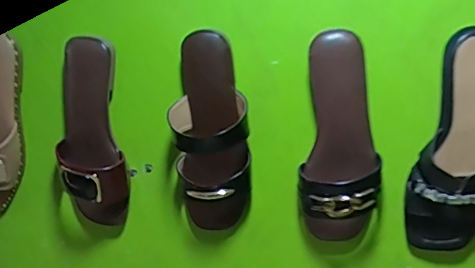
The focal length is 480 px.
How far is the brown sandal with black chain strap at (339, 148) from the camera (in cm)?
54.2
